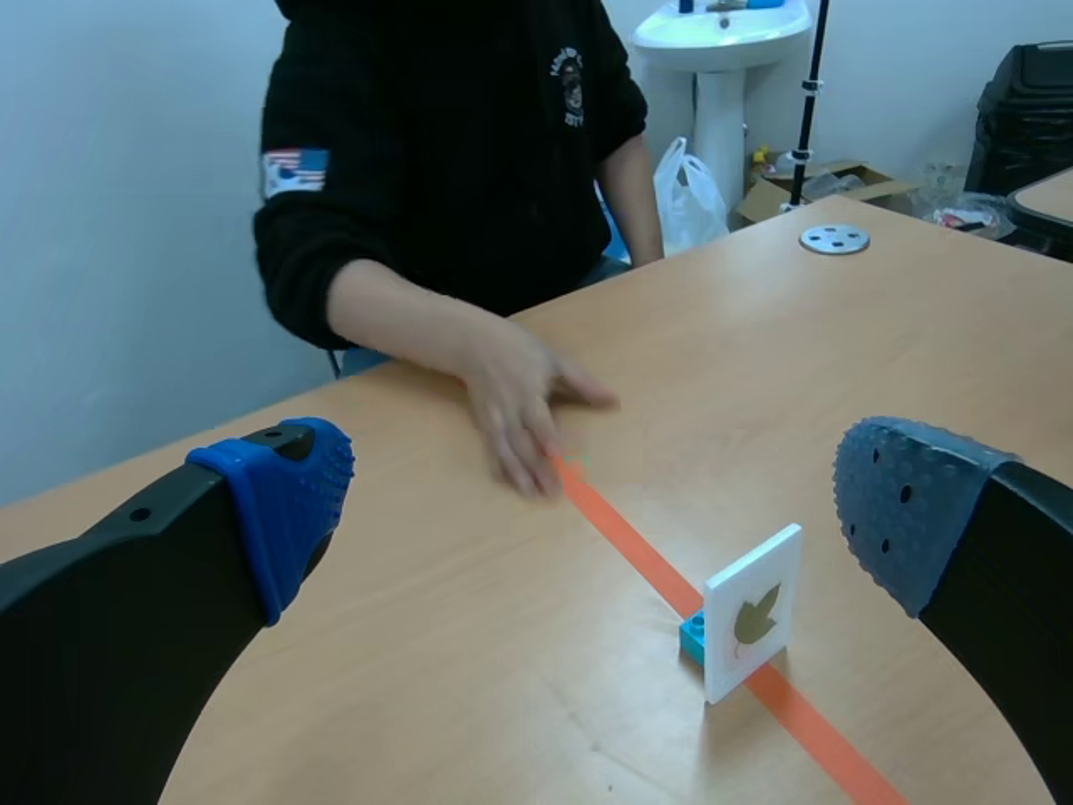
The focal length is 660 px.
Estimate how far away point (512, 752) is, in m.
0.338
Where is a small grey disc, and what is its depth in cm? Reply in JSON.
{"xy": [835, 238], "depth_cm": 77.6}
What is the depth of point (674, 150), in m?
2.102
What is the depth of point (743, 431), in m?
0.520
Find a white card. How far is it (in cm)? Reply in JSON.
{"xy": [746, 596], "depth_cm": 31.9}
